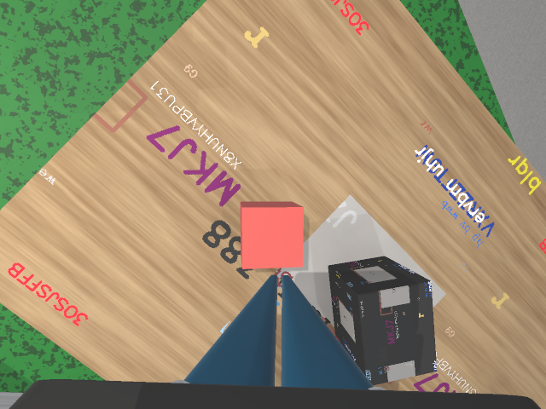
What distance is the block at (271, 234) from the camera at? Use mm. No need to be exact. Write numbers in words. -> Two hundred three millimetres
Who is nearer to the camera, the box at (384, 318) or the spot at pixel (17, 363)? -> The box at (384, 318)
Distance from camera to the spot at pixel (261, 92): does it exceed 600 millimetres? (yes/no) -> No
